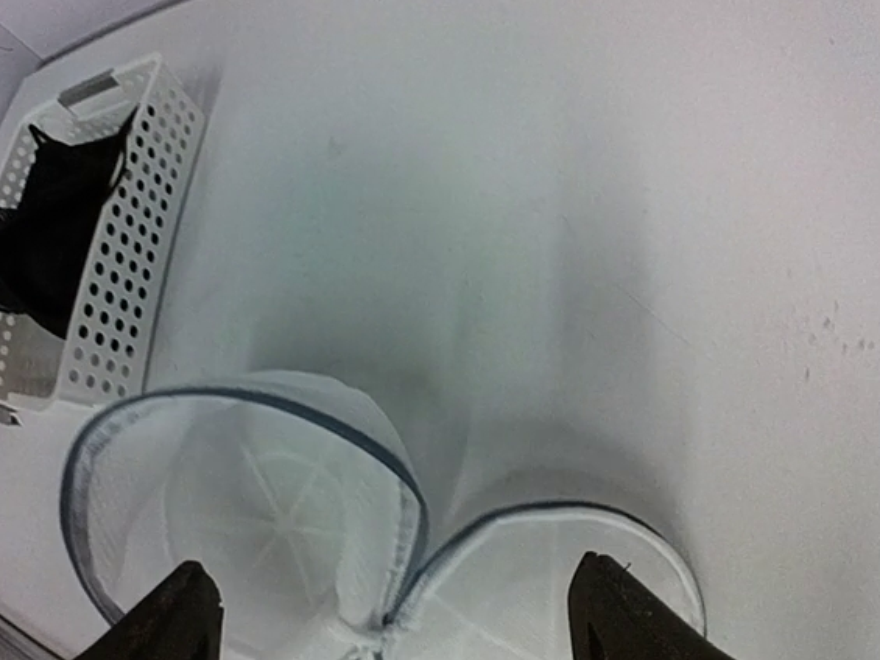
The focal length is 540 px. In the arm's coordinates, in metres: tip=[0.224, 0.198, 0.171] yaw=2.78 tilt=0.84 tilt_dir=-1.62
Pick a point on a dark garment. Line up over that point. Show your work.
Dark garment: at (28, 249)
Going straight down, the gripper lands at: (505, 534)
Gap right in the image: about -0.317 m
Gap up in the image: about 0.179 m
Image right, in the arm's axes = (cos(yaw), sin(yaw)) = (cos(2.78), sin(2.78)) = (-0.935, 0.354)
Image up, in the arm's axes = (-sin(yaw), cos(yaw)) = (-0.354, -0.935)
Move = gap right * image right + gap up * image up = -0.317 * (-0.935, 0.354) + 0.179 * (-0.354, -0.935) = (0.233, -0.280) m
New position = tip + move = (0.224, 0.198) + (0.233, -0.280) = (0.457, -0.082) m
Distance to move = sqrt(0.233^2 + (-0.280)^2) = 0.364 m
Lined up already (within 0.02 m)? 0.364 >= 0.02, so no
